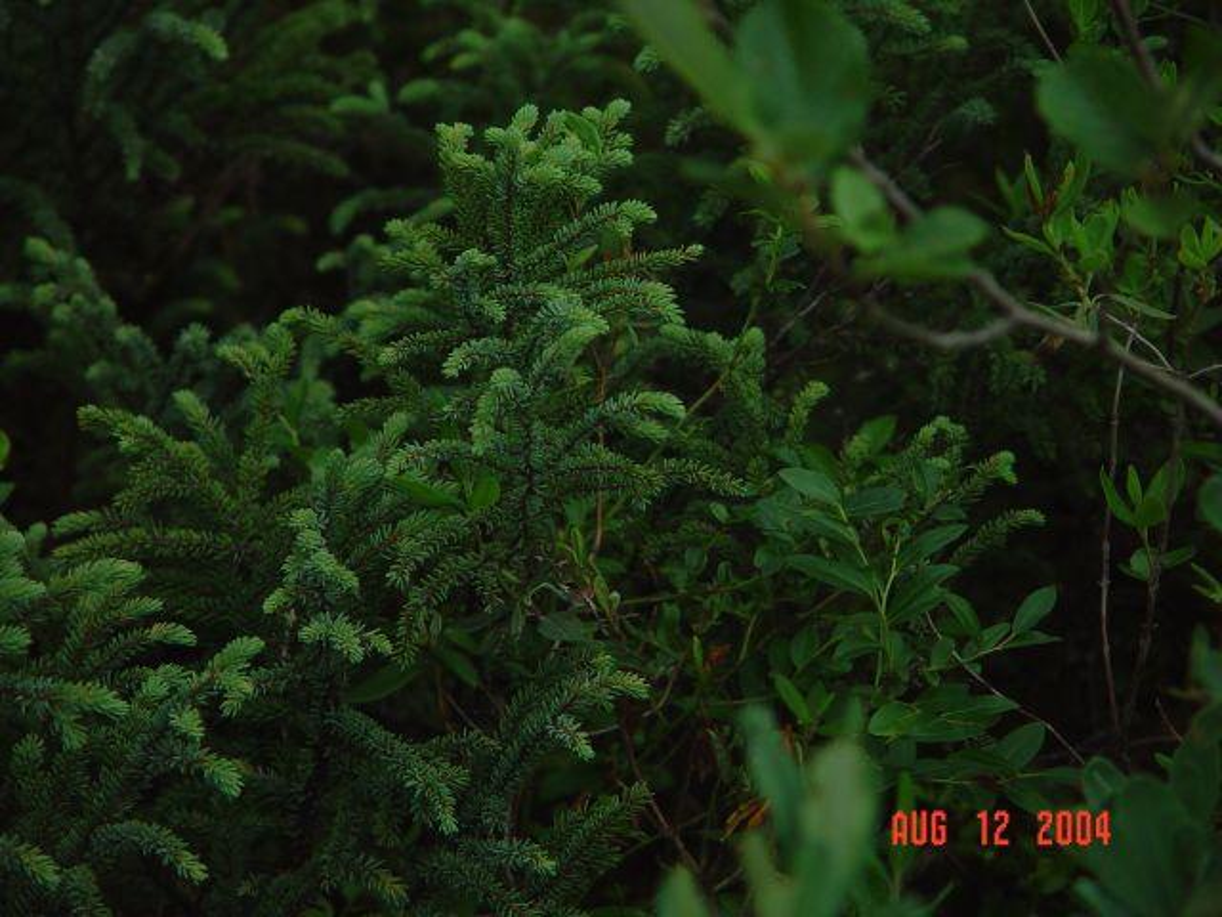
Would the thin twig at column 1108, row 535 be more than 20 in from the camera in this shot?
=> yes
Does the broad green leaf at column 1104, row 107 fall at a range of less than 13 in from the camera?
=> no
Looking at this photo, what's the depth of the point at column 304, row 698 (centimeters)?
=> around 110.1 cm
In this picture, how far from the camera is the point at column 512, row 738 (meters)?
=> around 1.067 m
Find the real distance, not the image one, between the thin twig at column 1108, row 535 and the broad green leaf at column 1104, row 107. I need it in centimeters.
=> around 49.4 cm
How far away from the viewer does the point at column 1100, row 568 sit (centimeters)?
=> around 145.3 cm
